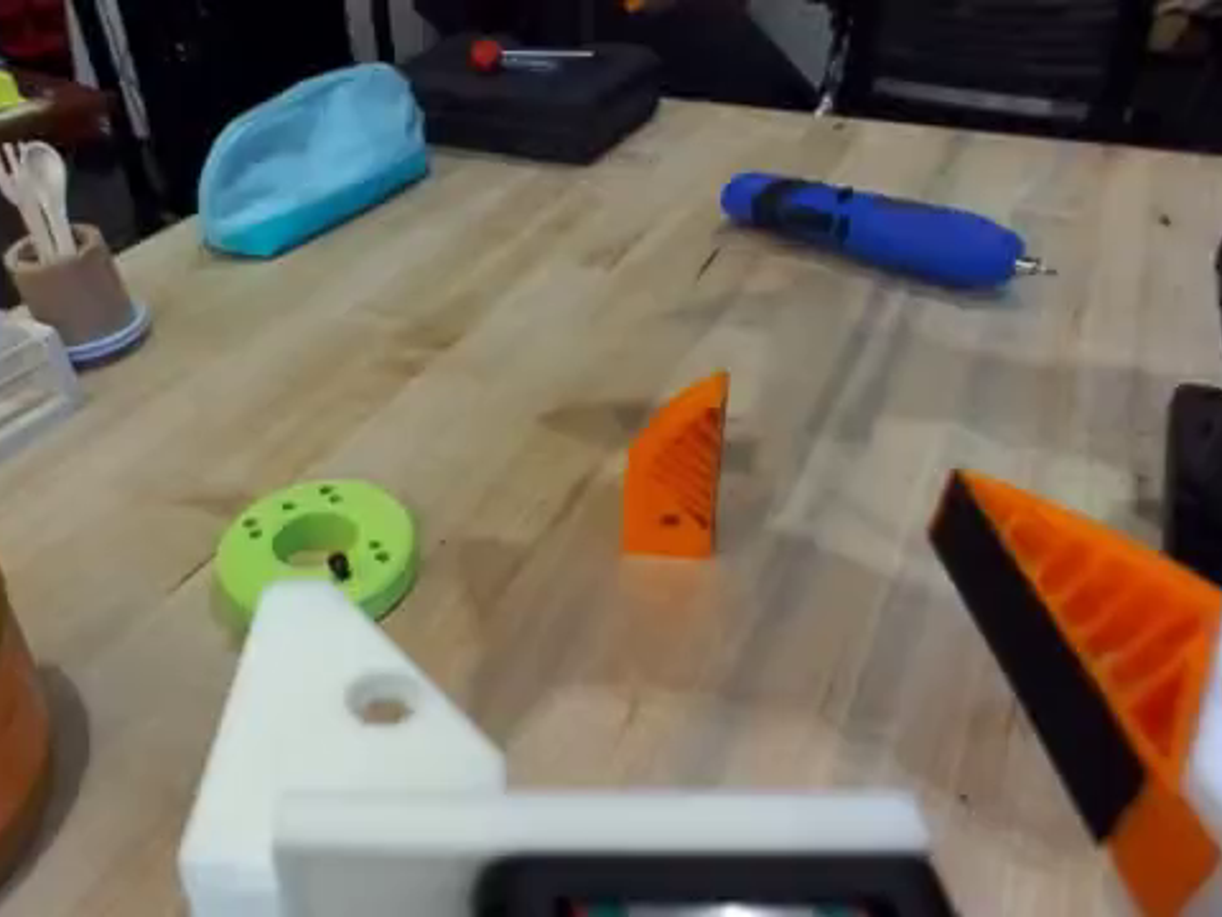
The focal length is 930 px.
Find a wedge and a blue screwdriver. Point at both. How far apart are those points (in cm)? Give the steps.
Wedge: pixel (675, 469), depth ≈ 39.0 cm
Blue screwdriver: pixel (871, 222), depth ≈ 60.2 cm
Difference across the image ≈ 23.1 cm
Depth difference = 60.2 - 39.0 = 21.2 cm
Straight-line distance = sqrt(difference across the image^2 + depth difference^2) = sqrt(23.1^2 + 21.2^2) = 31.4 cm
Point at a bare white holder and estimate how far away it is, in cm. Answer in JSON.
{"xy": [344, 742], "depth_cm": 10.2}
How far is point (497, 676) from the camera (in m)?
0.37
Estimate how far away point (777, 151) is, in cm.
80.6
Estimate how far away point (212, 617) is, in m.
0.40
